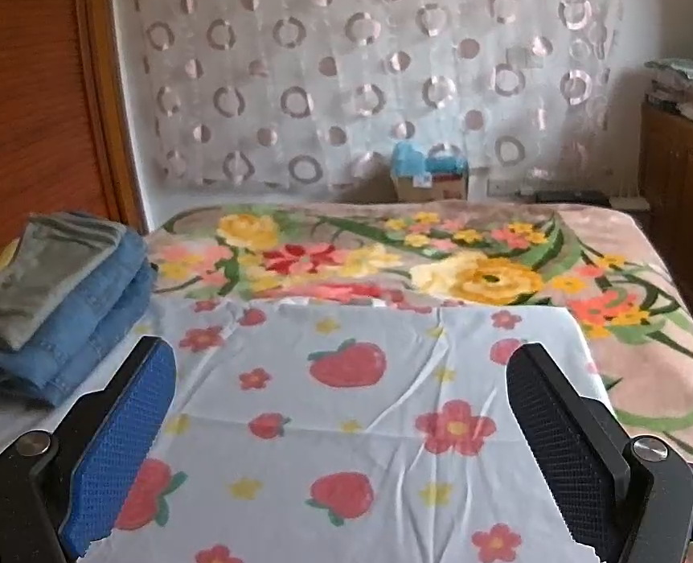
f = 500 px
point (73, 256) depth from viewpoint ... 53.7 centimeters
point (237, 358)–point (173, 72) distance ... 202.0 centimeters
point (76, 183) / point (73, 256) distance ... 85.7 centimeters
